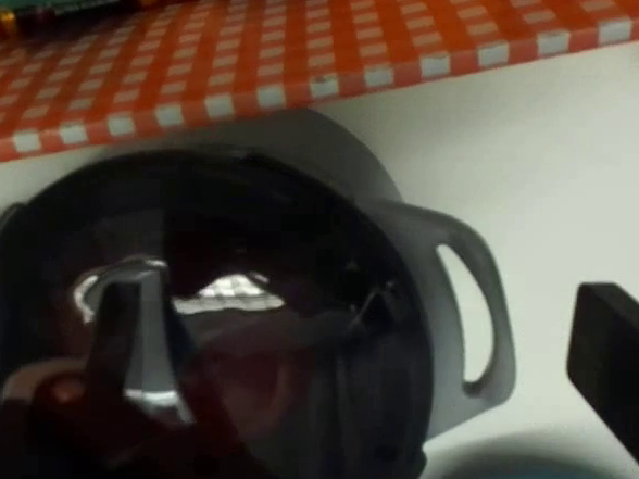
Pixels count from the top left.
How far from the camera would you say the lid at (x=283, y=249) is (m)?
The distance from the camera to the lid at (x=283, y=249) is 0.171 meters.
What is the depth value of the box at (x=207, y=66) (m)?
The estimated depth of the box at (x=207, y=66) from the camera is 0.173 meters.
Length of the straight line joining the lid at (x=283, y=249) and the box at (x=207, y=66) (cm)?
Straight-line distance, the lid at (x=283, y=249) to the box at (x=207, y=66): 4.4 centimeters.
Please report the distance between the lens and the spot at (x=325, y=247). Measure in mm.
The z-distance from the camera to the spot at (x=325, y=247) is 171 millimeters.
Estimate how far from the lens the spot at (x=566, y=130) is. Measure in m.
The spot at (x=566, y=130) is at a depth of 0.260 meters.
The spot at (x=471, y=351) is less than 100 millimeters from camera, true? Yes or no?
No.
